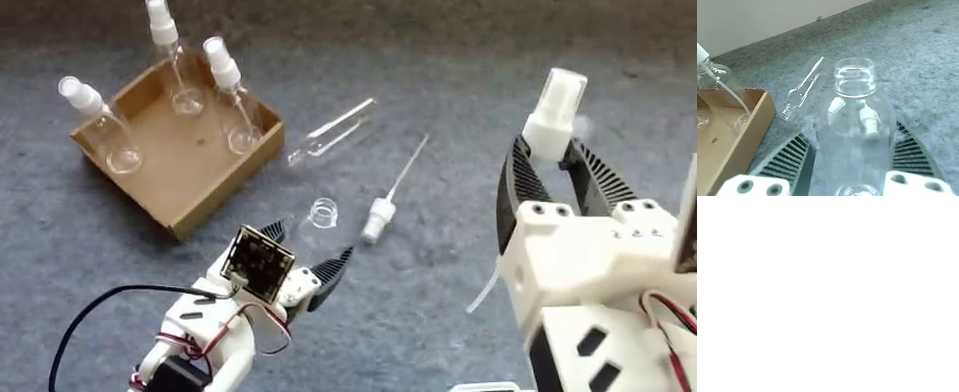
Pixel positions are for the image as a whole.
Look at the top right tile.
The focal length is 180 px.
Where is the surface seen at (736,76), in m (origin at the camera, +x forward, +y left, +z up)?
(0.346, 0.169, 0.040)

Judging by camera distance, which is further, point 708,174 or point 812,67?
point 812,67

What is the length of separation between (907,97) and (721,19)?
37.7cm

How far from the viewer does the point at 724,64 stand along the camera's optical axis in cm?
38.1

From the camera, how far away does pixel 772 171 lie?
0.291ft

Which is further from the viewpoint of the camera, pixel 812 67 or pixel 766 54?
pixel 766 54

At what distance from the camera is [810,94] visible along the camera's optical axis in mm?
285

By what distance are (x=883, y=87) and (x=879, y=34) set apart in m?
0.155

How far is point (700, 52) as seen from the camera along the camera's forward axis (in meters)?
0.179

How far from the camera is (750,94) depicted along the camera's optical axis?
0.254 metres

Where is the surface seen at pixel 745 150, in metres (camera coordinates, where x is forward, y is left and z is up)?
(0.204, 0.091, -0.058)

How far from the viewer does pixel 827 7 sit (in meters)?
0.457

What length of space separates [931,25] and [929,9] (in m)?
0.078

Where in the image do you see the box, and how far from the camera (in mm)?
[758, 118], 224 mm

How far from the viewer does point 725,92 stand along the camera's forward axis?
208mm

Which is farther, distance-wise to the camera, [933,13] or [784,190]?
[933,13]

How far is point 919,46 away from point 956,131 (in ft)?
0.585

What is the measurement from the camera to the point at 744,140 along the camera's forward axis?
0.658 feet
